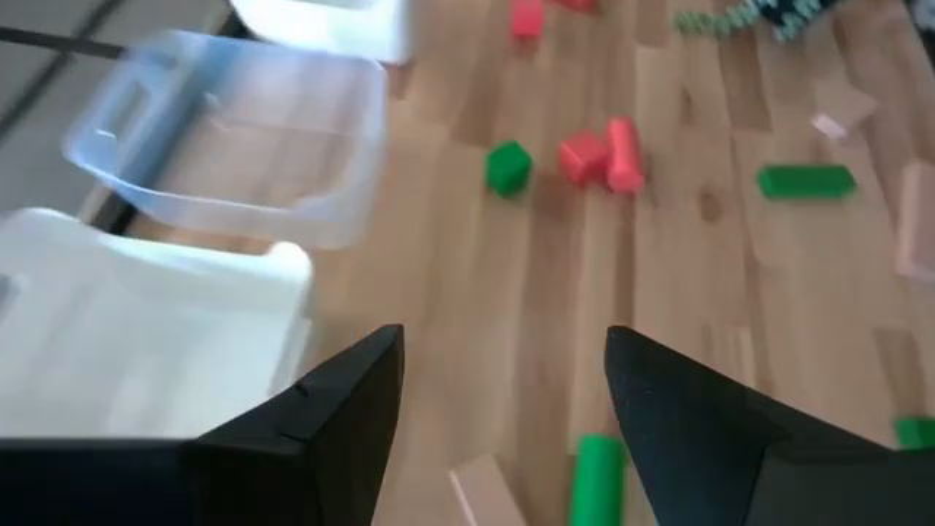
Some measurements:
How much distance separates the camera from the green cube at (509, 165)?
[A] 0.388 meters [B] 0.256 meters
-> [A]
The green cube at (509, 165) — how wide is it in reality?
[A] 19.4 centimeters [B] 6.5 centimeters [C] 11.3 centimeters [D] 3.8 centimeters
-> [D]
